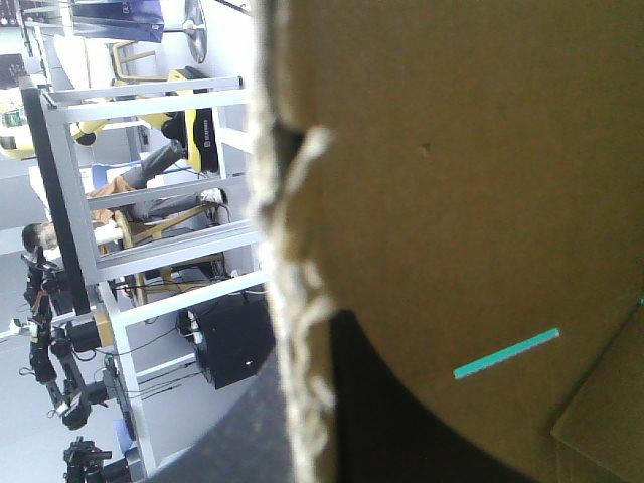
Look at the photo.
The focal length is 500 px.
Looking at this photo, would you say the spot at (x=215, y=271) is nearer to the camera than the spot at (x=61, y=172)?
A. No B. Yes
Answer: A
Say how far the spot at (x=180, y=21) is from the spot at (x=127, y=326).
A. 0.6 meters B. 0.4 meters C. 1.0 meters D. 1.8 meters
Answer: D
Let me know the depth of the spot at (x=127, y=326).
A. 1.6 meters B. 4.5 meters C. 2.7 meters D. 7.4 meters
Answer: A
Estimate the camera's range to the spot at (x=104, y=233).
A. 2.5 meters B. 1.4 meters
Answer: A
Is the spot at (x=90, y=287) farther from the camera than the spot at (x=180, y=21)?
A. No B. Yes
Answer: A
